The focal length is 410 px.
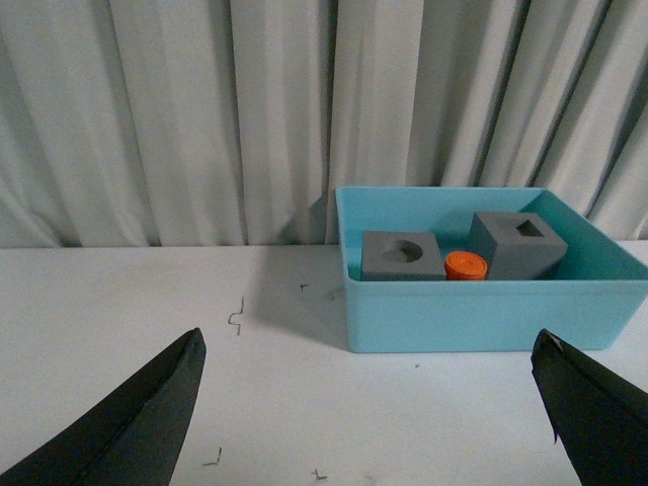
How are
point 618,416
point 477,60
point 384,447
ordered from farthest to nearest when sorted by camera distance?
point 477,60
point 384,447
point 618,416

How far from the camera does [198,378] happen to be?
0.098 metres

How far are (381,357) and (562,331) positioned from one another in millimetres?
196

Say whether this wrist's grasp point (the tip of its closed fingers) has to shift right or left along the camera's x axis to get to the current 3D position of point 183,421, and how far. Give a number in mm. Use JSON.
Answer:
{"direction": "left", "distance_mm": 40}

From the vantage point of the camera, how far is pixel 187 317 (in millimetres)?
495

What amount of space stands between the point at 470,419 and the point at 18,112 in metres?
0.636

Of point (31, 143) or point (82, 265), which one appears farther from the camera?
point (82, 265)

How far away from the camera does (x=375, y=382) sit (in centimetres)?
41.3

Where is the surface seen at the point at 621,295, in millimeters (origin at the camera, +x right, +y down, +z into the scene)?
(297, 46, 399)

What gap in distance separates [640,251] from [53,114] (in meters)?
0.890

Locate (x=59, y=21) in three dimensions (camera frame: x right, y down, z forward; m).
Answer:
(-0.291, -0.250, 0.441)

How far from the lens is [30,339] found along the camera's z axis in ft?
1.509

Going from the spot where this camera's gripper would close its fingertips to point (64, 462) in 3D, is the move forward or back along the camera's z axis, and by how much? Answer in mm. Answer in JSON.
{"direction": "back", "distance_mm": 41}

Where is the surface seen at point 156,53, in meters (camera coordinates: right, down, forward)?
(-0.193, -0.226, 0.463)

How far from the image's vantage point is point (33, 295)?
0.526 metres

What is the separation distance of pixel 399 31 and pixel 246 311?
0.380 meters

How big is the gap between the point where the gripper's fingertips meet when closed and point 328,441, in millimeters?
295

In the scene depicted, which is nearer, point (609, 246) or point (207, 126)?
point (609, 246)

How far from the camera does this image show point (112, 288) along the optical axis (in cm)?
54.3

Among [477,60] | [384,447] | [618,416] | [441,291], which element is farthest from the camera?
[477,60]

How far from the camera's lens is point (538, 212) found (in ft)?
1.972

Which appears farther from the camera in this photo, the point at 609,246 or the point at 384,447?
the point at 609,246

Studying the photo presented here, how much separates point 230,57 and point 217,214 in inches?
8.71

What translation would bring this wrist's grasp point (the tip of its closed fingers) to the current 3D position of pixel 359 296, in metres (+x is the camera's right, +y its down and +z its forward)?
(0.026, 0.024, 0.290)

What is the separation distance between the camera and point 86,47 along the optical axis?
1.513 ft

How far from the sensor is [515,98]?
0.535m

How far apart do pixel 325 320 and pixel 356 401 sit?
12.0 centimetres
